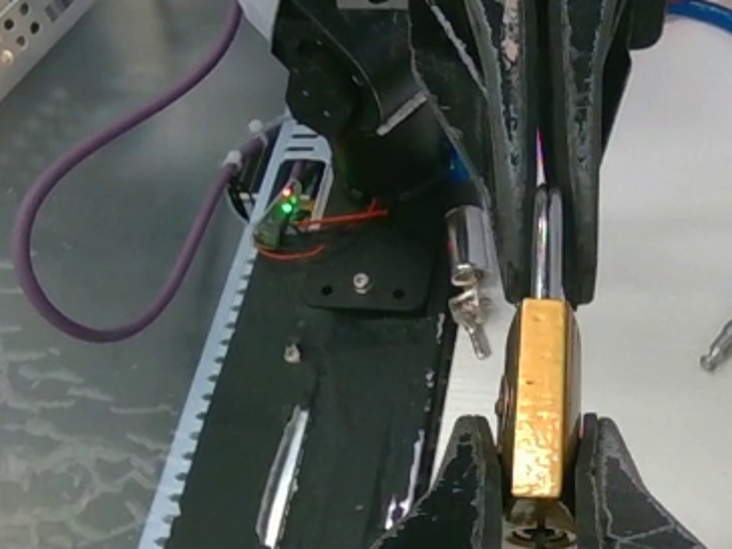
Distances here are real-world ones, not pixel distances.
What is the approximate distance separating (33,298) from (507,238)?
42.5 cm

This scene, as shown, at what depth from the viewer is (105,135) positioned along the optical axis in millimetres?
588

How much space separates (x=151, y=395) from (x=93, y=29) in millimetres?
314

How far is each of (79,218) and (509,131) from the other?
1.505 ft

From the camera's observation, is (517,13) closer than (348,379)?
Yes

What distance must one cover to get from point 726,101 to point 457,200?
0.592 feet

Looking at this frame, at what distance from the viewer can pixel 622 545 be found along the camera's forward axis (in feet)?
0.275

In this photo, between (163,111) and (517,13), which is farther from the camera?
(163,111)

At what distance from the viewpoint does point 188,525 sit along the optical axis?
43.3 cm

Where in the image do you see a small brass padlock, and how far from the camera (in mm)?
(539, 395), 123 mm

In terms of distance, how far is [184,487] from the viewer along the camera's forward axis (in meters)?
0.445

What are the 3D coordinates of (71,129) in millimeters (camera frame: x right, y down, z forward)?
(-183, -91, 619)

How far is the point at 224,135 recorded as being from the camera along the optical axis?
586 millimetres

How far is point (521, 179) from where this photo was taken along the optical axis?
153mm

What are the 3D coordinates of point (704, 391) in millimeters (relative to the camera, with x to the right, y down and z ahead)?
(168, 58, 408)

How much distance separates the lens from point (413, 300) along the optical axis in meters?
0.468

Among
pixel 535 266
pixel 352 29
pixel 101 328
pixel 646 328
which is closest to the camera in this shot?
pixel 535 266

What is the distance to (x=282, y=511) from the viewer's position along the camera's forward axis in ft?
1.394
